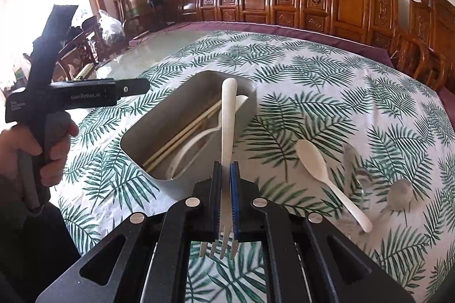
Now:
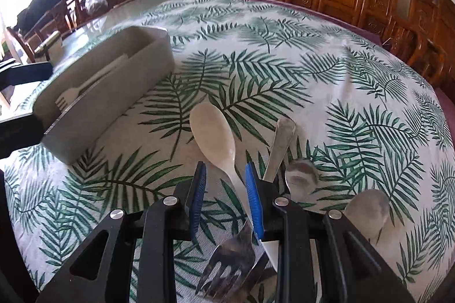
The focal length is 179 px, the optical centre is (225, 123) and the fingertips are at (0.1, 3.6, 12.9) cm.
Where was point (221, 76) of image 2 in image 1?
[296, 116]
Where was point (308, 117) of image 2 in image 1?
[357, 141]
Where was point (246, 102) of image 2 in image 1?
[320, 135]
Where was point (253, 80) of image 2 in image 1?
[319, 118]
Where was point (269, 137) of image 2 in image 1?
[340, 157]
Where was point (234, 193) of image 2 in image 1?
[332, 194]
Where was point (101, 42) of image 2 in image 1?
[178, 87]
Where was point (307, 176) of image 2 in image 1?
[365, 177]
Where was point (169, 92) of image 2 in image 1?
[263, 132]
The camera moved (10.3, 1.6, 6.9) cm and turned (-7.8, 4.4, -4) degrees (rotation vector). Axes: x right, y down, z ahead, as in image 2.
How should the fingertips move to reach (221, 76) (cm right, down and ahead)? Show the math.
Match in image 1: (296, 116)
Lens distortion: too large to triangulate
Depth by eye: about 21.6 cm
Right of the camera: about -0.5 cm
Down from the camera: about -5.9 cm
Offset = (right, down, depth) - fingertips = (-0.5, -5.9, 21.6) - (0.1, 3.6, 12.9) = (-0.6, -9.5, 8.7) cm
Between the fingers? no
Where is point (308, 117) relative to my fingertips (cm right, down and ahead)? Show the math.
Match in image 1: (357, 141)
Lens distortion: too large to triangulate
Depth by eye: about 17.4 cm
Right of the camera: about 8.7 cm
Down from the camera: about -0.7 cm
Offset = (right, down, depth) - fingertips = (8.7, -0.7, 17.4) - (0.1, 3.6, 12.9) = (8.6, -4.3, 4.5) cm
Between the fingers? no
